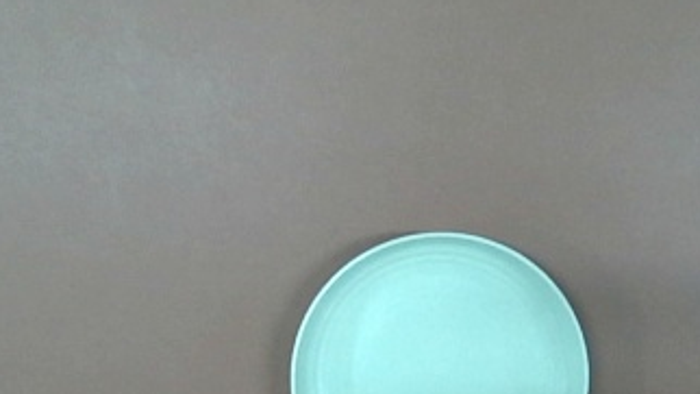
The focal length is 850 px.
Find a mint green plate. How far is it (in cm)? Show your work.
Pixel: (440, 353)
Endpoints: (292, 378), (588, 378)
Size in pixels = 588 - 292 = 296 px
True size: about 19.8 cm
Depth = focal length * true size / size in pixels = 850 * 19.8 / 296 = 56.9 cm
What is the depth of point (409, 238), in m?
0.55
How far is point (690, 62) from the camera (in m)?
0.56
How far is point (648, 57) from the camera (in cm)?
56.1
